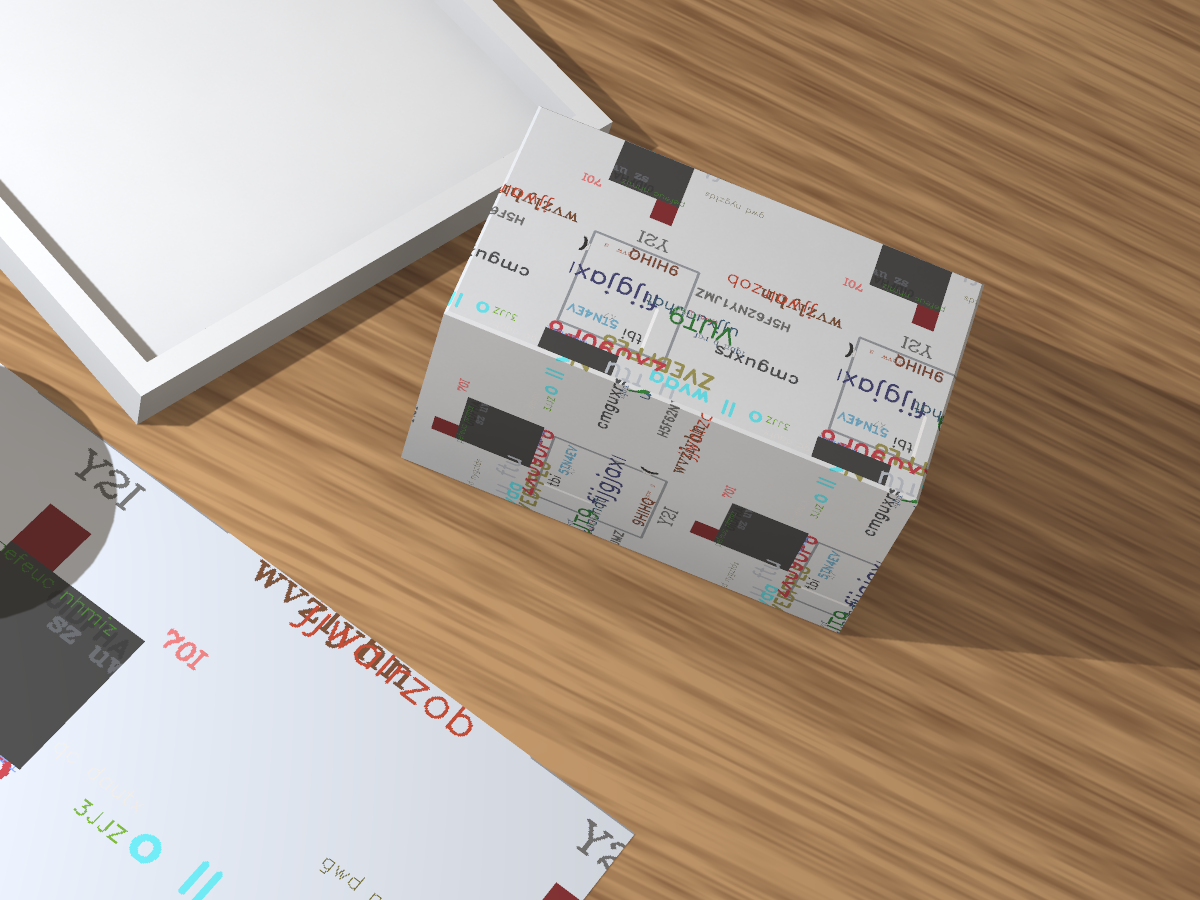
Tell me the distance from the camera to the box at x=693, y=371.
about 0.678 m
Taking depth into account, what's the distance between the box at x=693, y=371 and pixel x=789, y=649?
about 0.089 m
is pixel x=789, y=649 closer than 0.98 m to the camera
yep
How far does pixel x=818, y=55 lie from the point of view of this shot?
about 0.840 m
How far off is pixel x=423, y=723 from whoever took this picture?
about 0.686 m
